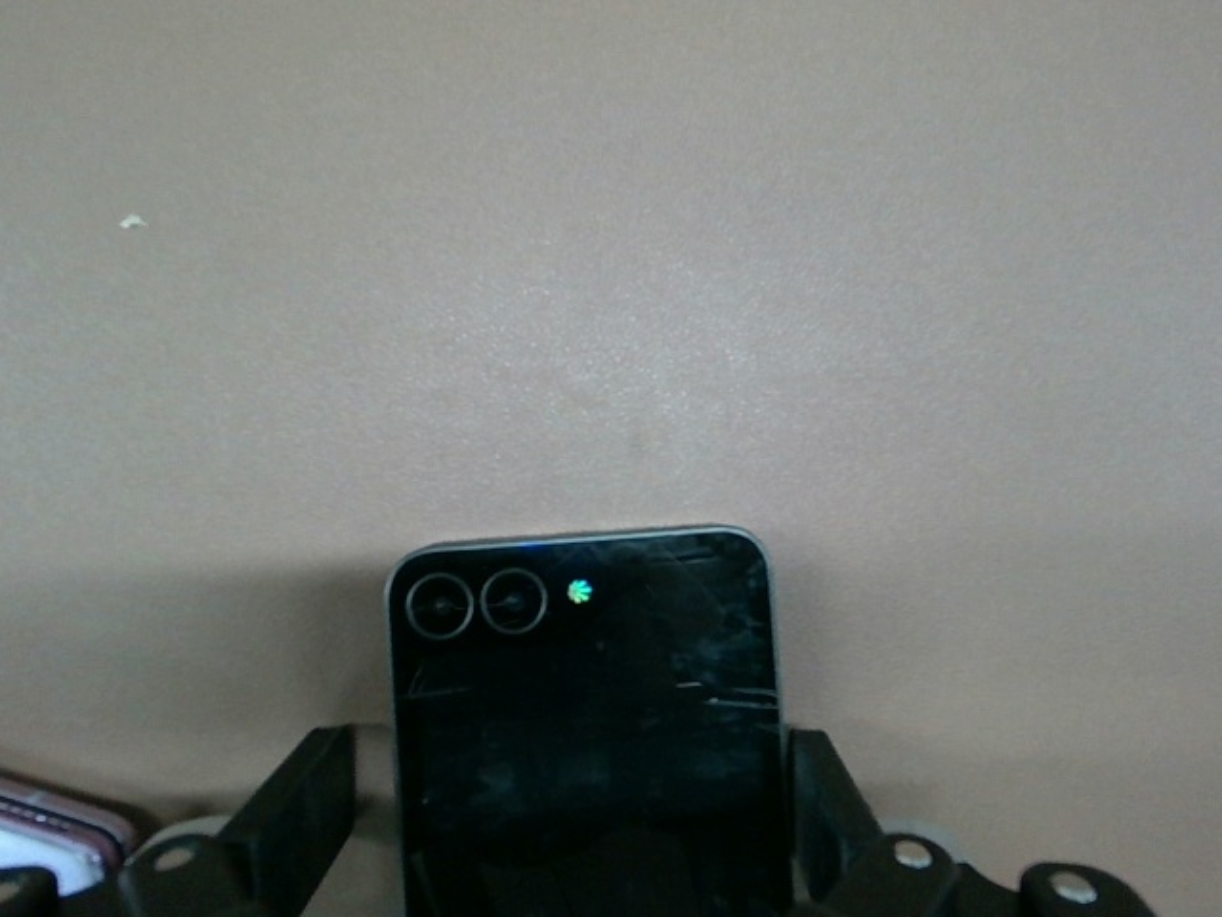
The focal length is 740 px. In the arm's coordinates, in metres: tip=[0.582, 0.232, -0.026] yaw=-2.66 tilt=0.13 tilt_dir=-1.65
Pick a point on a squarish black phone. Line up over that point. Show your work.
Squarish black phone: pixel (590, 725)
Going straight down, the gripper lands at: (570, 746)
Offset right in the image ~ 0.005 m
Offset up in the image ~ 0.016 m
Image right, in the arm's axes = (cos(yaw), sin(yaw)) = (cos(-2.66), sin(-2.66)) = (-0.886, -0.463)
Image up, in the arm's axes = (-sin(yaw), cos(yaw)) = (0.463, -0.886)
Move = offset right * image right + offset up * image up = 0.005 * (-0.886, -0.463) + 0.016 * (0.463, -0.886) = (0.003, -0.016) m
Goal = tip + move = (0.582, 0.232) + (0.003, -0.016) = (0.585, 0.216) m
Length of the move = sqrt(0.003**2 + (-0.016)**2) = 0.016 m
Lined up to begin with (within 0.02 m)? 0.016 < 0.02, so yes
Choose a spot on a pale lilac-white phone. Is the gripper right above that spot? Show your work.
Pale lilac-white phone: pixel (50, 818)
Going straight down, the gripper lands at: (570, 746)
Offset right in the image ~ -0.094 m
Offset up in the image ~ -0.001 m
Image right, in the arm's axes = (cos(yaw), sin(yaw)) = (cos(-2.66), sin(-2.66)) = (-0.886, -0.463)
Image up, in the arm's axes = (-sin(yaw), cos(yaw)) = (0.463, -0.886)
Move = offset right * image right + offset up * image up = -0.094 * (-0.886, -0.463) + (-0.001) * (0.463, -0.886) = (0.083, 0.044) m
Goal = tip + move = (0.582, 0.232) + (0.083, 0.044) = (0.665, 0.276) m
Length of the move = sqrt(0.083**2 + 0.044**2) = 0.094 m
Lined up (within 0.02 m)? 0.094 >= 0.02, so no
